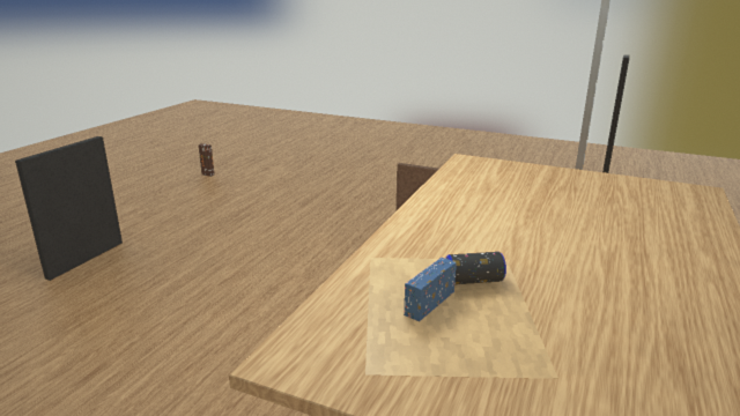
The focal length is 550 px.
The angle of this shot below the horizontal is 23°.
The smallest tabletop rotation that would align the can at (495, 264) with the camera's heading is 82°.
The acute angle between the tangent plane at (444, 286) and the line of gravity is 0°.
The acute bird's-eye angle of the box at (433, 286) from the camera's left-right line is 53°.
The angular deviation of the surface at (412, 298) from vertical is 0°.
